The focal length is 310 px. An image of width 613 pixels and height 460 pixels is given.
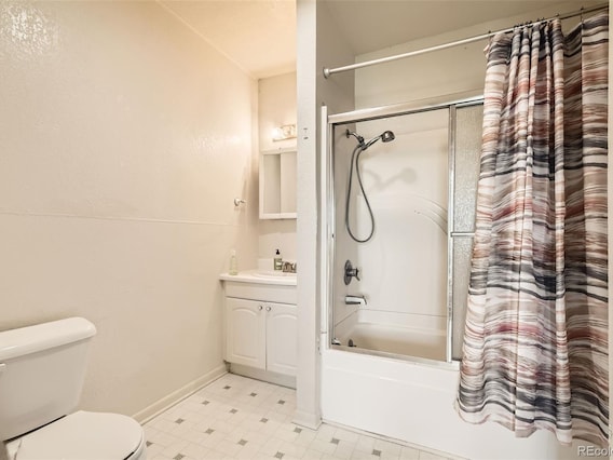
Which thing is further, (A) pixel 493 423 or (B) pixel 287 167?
(B) pixel 287 167

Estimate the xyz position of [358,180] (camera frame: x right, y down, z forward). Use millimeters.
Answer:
(417, -392, 2498)

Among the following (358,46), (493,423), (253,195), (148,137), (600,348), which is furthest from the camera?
(253,195)

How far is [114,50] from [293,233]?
180 cm

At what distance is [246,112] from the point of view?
9.27 ft

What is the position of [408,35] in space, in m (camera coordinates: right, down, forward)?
(0.75, -1.43, 2.31)

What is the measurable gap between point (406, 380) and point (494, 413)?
0.41 meters

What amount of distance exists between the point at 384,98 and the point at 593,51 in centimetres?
135

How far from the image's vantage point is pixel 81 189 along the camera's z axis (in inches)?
62.6

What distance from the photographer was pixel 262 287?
236 centimetres

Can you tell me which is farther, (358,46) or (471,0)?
(358,46)

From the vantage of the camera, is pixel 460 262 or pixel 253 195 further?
pixel 253 195

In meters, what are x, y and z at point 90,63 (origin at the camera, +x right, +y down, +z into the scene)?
(-1.14, -0.87, 1.62)

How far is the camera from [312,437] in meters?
1.77

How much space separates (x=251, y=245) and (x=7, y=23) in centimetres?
205

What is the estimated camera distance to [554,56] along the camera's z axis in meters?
1.39

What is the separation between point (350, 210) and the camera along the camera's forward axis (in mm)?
2392

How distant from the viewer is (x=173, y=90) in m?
2.10

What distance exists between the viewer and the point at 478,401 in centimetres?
145

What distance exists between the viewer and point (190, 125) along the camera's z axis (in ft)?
7.36

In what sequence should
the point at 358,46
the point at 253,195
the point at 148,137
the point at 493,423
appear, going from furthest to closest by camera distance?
the point at 253,195 → the point at 358,46 → the point at 148,137 → the point at 493,423

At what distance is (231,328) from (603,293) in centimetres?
225

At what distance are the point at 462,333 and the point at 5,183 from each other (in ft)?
7.84
